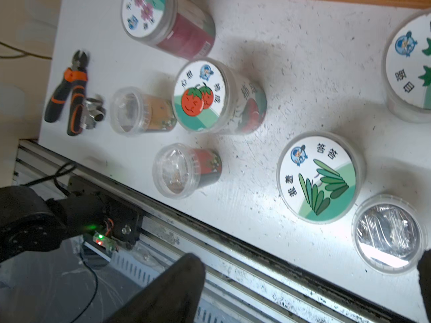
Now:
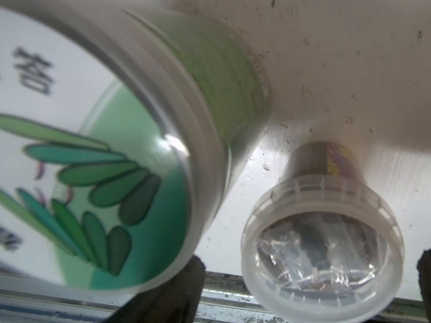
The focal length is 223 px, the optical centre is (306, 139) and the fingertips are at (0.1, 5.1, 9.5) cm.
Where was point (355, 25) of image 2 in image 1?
[409, 141]
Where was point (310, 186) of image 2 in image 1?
[386, 196]
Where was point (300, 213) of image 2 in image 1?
[381, 205]
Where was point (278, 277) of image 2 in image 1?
[366, 237]
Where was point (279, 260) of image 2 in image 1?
[368, 230]
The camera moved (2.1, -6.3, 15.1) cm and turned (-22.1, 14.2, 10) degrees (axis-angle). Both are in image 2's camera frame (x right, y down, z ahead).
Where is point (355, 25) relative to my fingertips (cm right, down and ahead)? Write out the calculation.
Same point in image 1: (409, 141)
Lens distortion: small, but non-square pixels can throw off triangulation
Estimated depth ≈ 11.8 cm
Right of the camera ≈ 2.6 cm
Down from the camera ≈ -5.6 cm
From the fingertips = (right, down, depth) - fingertips = (2.6, -5.6, 11.8) - (0.1, 5.1, 9.5) = (2.5, -10.7, 2.3) cm
Between the fingers? no
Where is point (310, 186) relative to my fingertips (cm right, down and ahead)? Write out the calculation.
Same point in image 1: (386, 196)
Lens distortion: small, but non-square pixels can throw off triangulation
Estimated depth ≈ 8.4 cm
Right of the camera = (x - centre x) * depth / focal length = (310 - 306) * 8.4 / 223 = 0.2 cm
Down from the camera = (y - centre y) * depth / focal length = (186 - 139) * 8.4 / 223 = 1.8 cm
From the fingertips = (right, down, depth) - fingertips = (0.2, 1.8, 8.4) - (0.1, 5.1, 9.5) = (0.1, -3.3, -1.1) cm
Between the fingers? no
